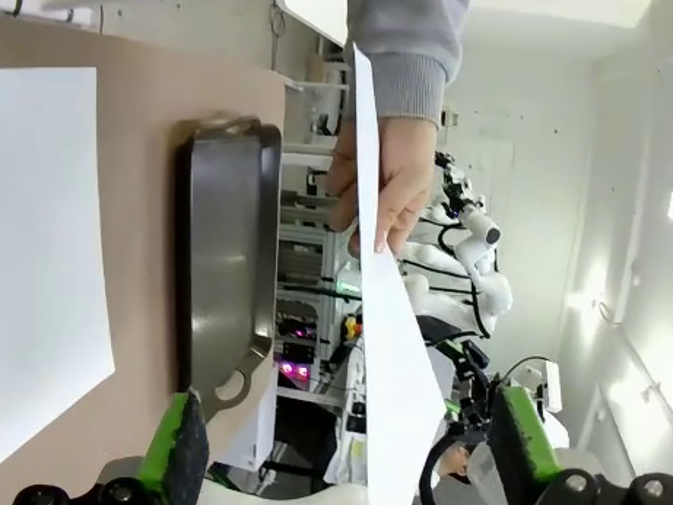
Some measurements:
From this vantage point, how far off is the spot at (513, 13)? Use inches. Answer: 139 inches
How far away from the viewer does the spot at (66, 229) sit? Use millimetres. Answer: 404 millimetres
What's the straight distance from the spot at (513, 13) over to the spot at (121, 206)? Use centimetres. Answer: 382 centimetres
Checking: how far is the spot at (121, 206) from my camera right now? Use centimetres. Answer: 48 centimetres
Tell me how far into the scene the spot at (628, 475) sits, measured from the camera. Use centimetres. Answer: 288 centimetres
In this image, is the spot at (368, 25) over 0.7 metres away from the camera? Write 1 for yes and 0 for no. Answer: 0
